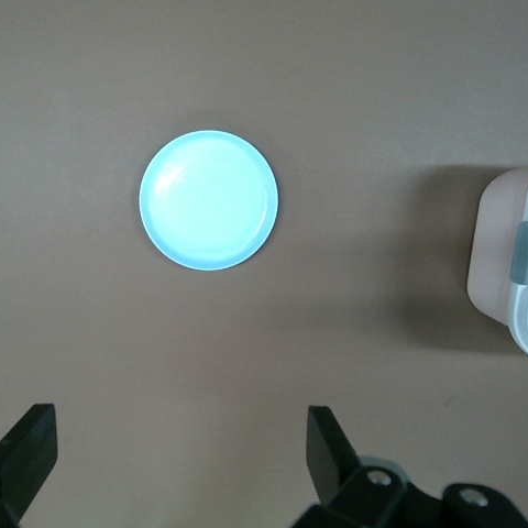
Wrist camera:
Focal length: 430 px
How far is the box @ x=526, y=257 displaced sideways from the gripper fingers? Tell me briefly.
For the fingers to line up with the box @ x=526, y=257, the hand should shift 33.4cm right.
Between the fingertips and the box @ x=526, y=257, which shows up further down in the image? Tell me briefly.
In the image, the fingertips appear further down.
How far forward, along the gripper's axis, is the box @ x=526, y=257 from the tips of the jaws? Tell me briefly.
Looking down the gripper's axis, the fingertips are behind the box @ x=526, y=257 by 27.2cm.
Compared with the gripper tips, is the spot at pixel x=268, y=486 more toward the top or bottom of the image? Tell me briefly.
The spot at pixel x=268, y=486 is nearer the bottom of the image than the gripper tips.
